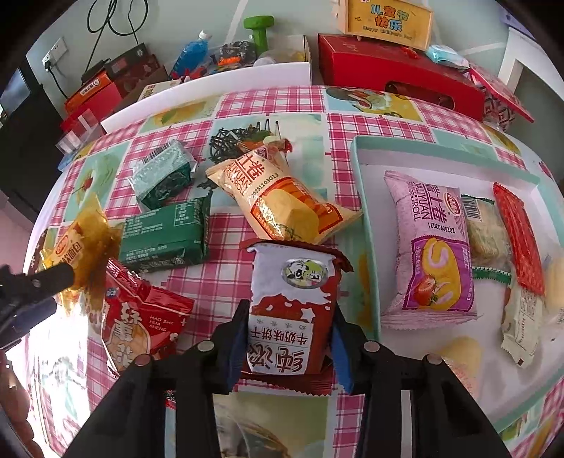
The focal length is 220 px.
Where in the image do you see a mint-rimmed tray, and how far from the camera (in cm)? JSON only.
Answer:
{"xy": [363, 197], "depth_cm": 12.5}

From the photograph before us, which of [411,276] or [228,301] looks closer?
[411,276]

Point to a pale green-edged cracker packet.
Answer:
(488,236)

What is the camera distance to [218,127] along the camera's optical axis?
0.203 meters

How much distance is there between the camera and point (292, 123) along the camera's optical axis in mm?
195

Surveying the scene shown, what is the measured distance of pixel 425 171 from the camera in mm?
161

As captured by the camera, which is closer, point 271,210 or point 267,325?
point 267,325

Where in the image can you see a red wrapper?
[518,240]

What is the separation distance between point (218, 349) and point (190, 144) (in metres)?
0.210

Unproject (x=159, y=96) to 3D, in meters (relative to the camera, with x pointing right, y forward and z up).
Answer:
(-0.206, 0.242, 0.248)

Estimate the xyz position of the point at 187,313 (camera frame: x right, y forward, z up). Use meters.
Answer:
(-0.055, 0.107, -0.036)

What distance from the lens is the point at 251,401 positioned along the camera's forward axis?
109mm

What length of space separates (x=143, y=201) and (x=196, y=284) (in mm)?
90

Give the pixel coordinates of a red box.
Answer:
[398, 73]

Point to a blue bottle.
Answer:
[192,53]

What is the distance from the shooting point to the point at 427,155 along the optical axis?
151 mm

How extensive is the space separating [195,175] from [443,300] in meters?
0.218

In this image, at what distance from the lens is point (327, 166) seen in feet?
0.577

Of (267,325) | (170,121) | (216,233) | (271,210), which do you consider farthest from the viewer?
(170,121)

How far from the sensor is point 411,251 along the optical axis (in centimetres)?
10.9

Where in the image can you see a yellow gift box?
(387, 21)

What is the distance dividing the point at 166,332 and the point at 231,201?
0.363ft

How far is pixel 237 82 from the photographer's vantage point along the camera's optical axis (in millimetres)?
239
